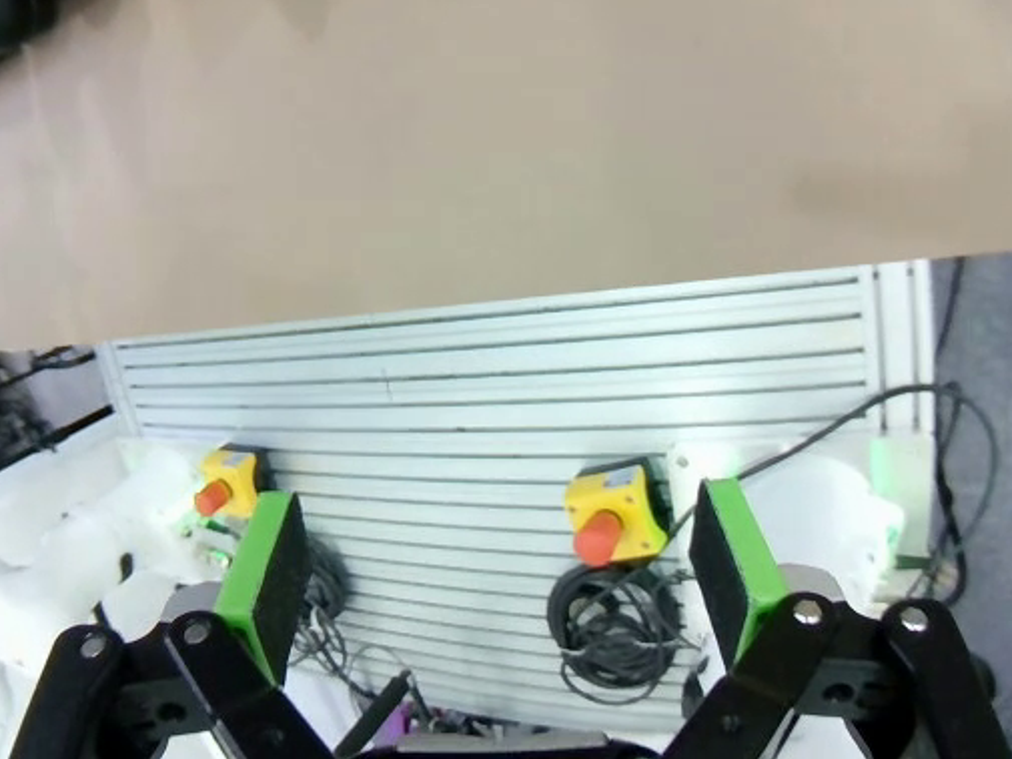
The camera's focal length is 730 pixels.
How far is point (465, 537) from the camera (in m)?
0.785
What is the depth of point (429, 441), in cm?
76.3
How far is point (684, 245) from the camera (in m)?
0.450
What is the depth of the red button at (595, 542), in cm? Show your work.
True size ≈ 5.0 cm
Opposite edges: (586, 563), (609, 511)
Apparent size = √((609 − 586)² + (563 − 511)²) = 57 px
Depth = focal length × true size ÷ apparent size = 730 × 5.0 ÷ 57 = 64.0 cm
